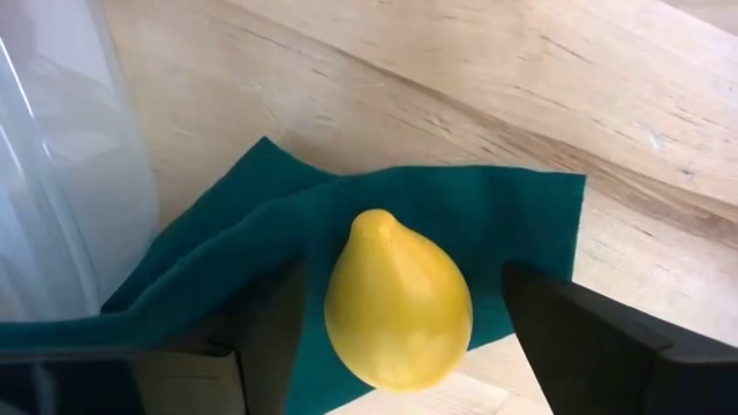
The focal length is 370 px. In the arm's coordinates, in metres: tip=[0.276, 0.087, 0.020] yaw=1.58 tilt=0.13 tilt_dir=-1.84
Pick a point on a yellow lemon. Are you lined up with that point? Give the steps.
Yellow lemon: at (399, 301)
Where the gripper would land: (405, 275)
Offset right in the picture: about -0.002 m
Offset up in the picture: about -0.004 m
Picture right, in the arm's axes = (cos(yaw), sin(yaw)) = (cos(1.58), sin(1.58)) = (-0.009, 1.000)
Picture up, in the arm's axes = (-sin(yaw), cos(yaw)) = (-1.000, -0.009)
Move = offset right * picture right + offset up * picture up = -0.002 * (-0.009, 1.000) + (-0.004) * (-1.000, -0.009) = (0.004, -0.002) m
New position = tip + move = (0.276, 0.087) + (0.004, -0.002) = (0.280, 0.085) m
Distance to move = sqrt(0.004^2 + (-0.002)^2) = 0.004 m
Lined up (within 0.02 m)? 0.004 < 0.02, so yes
